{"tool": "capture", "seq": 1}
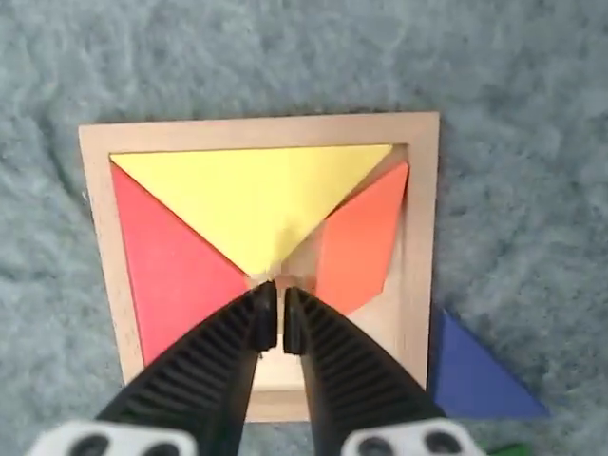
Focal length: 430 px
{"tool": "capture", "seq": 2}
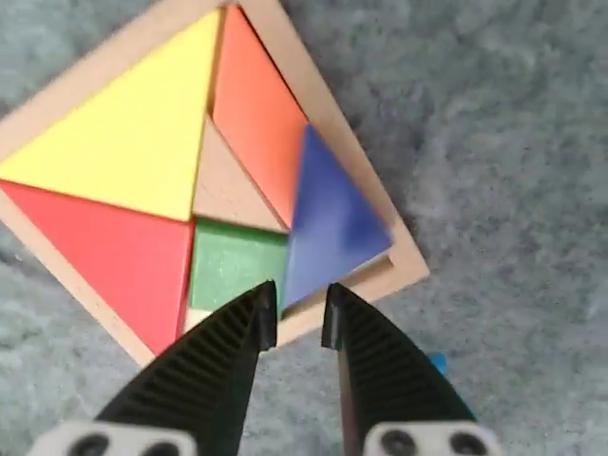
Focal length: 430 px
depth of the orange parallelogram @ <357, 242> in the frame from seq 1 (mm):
156
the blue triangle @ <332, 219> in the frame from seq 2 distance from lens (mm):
151
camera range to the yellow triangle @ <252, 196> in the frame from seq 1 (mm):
151
